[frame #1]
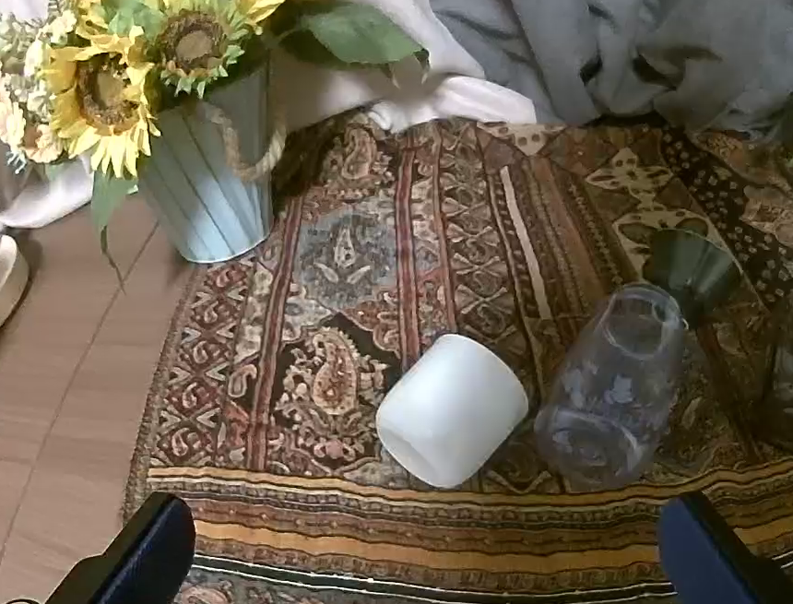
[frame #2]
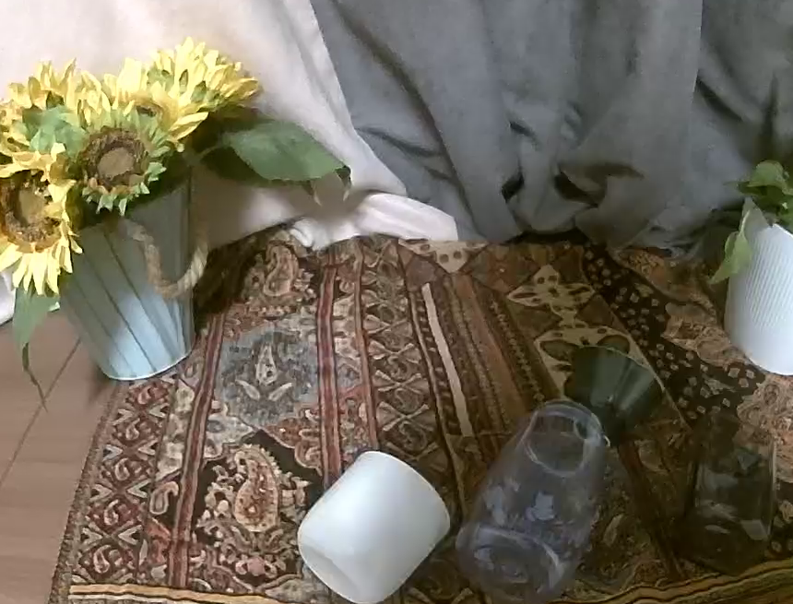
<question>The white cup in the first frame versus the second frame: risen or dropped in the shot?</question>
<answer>risen</answer>
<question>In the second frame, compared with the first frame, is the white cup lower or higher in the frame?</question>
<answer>lower</answer>
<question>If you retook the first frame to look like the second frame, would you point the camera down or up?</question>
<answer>up</answer>
